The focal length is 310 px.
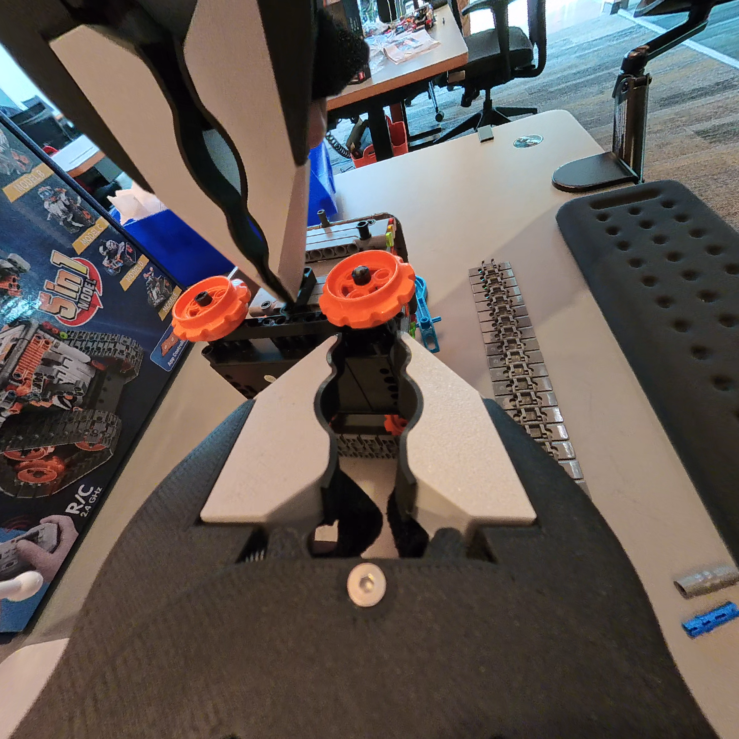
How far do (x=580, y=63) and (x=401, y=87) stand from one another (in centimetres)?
215.2

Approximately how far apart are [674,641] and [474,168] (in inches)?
18.96

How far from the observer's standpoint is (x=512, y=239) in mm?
317

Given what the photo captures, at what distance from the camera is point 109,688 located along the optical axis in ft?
0.130

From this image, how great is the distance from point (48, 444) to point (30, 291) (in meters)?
0.118

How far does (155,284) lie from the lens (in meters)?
0.329

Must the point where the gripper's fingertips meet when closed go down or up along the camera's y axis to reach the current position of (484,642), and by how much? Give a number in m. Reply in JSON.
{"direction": "down", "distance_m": 0.054}

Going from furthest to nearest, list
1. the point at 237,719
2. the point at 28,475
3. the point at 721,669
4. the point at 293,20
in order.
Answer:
1. the point at 28,475
2. the point at 721,669
3. the point at 293,20
4. the point at 237,719

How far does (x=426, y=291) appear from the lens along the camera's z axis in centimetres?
30.9

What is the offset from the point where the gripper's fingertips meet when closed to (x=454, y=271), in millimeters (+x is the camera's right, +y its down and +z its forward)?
(86, -84, 163)

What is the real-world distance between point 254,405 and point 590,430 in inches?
8.05

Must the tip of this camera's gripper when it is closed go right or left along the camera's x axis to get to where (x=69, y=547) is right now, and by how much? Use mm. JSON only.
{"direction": "left", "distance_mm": 238}

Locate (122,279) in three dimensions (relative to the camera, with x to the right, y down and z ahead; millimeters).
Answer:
(-238, -87, 298)

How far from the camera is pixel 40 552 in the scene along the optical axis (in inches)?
9.06

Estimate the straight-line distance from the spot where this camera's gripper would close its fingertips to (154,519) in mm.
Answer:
109

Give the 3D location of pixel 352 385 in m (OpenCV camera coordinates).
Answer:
(-0.009, 0.009, 0.163)

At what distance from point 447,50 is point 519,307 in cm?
150.7

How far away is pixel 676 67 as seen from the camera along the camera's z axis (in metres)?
1.926

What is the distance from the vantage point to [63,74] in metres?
0.091

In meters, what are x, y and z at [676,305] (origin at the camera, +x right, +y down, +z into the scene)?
(0.204, -0.042, 0.206)

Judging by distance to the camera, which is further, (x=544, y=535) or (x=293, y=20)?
(x=293, y=20)

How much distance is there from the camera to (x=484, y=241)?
1.071 ft

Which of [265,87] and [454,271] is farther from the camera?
[454,271]

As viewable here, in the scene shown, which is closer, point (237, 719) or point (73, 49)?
point (237, 719)

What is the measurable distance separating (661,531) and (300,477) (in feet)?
0.647

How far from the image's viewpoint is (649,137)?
159.2 centimetres

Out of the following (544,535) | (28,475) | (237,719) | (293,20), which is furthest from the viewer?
(28,475)
